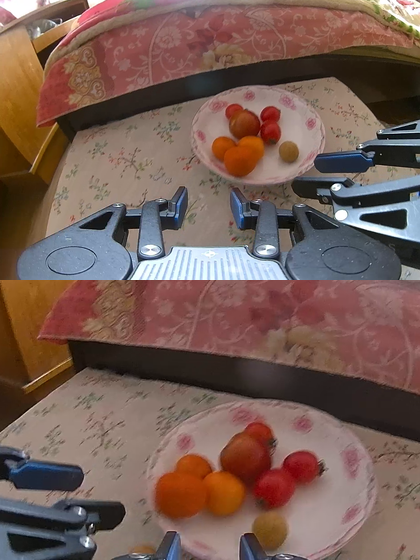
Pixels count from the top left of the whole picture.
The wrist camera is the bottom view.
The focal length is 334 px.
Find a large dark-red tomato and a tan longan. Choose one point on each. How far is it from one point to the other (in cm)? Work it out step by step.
Large dark-red tomato: pixel (244, 452), depth ≈ 25.9 cm
Tan longan: pixel (270, 530), depth ≈ 22.2 cm
Difference in the image plane ≈ 5.6 cm
Depth difference = 25.9 - 22.2 = 3.7 cm
Straight-line distance = √(difference in the image plane² + depth difference²) = √(5.6² + 3.7²) = 6.7 cm
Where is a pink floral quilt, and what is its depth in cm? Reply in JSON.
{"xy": [339, 318], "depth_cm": 28.6}
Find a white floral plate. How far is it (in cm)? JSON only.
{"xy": [353, 444], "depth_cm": 26.5}
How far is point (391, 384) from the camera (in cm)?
28.4
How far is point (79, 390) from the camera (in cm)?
43.7
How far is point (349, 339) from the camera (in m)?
0.289
